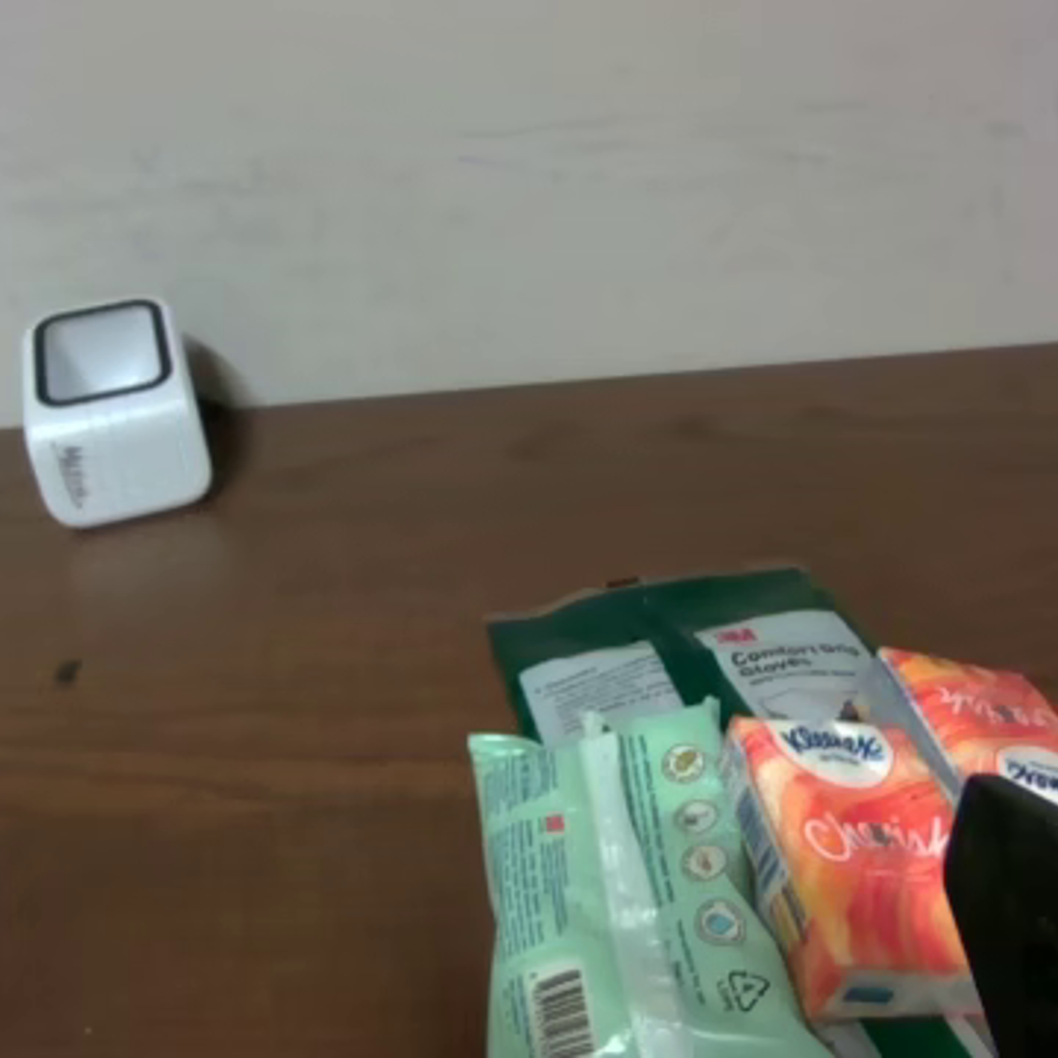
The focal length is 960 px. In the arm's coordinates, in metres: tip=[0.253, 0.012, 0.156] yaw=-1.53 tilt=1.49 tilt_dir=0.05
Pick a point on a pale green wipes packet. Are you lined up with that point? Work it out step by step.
Pale green wipes packet: pixel (639, 968)
Where the gripper would land if lowered vertically: below the picture
Error right in the picture ≈ 0.029 m
Error up in the picture ≈ 0.086 m
Picture right, in the arm's axes = (cos(yaw), sin(yaw)) = (cos(-1.53), sin(-1.53)) = (0.041, -0.999)
Picture up, in the arm's axes = (-sin(yaw), cos(yaw)) = (0.999, 0.041)
Move = error right × picture right + error up × picture up = 0.029 × (0.041, -0.999) + 0.086 × (0.999, 0.041) = (0.087, -0.025) m
New position = tip + move = (0.253, 0.012) + (0.087, -0.025) = (0.340, -0.013) m
Length of the move = √(0.087² + (-0.025)²) = 0.091 m
Lined up (within 0.02 m)? 0.091 ≥ 0.02, so no
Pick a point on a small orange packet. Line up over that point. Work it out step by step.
Small orange packet: pixel (847, 818)
Where the gripper would land if lowered vertically: below the picture
Error right in the picture ≈ 0.087 m
Error up in the picture ≈ 0.110 m
Picture right, in the arm's axes = (cos(yaw), sin(yaw)) = (cos(-1.53), sin(-1.53)) = (0.041, -0.999)
Picture up, in the arm's axes = (-sin(yaw), cos(yaw)) = (0.999, 0.041)
Move = error right × picture right + error up × picture up = 0.087 × (0.041, -0.999) + 0.110 × (0.999, 0.041) = (0.113, -0.082) m
New position = tip + move = (0.253, 0.012) + (0.113, -0.082) = (0.366, -0.070) m
Length of the move = √(0.113² + (-0.082)²) = 0.140 m
Lined up to begin with (within 0.02 m)? 0.140 ≥ 0.02, so no
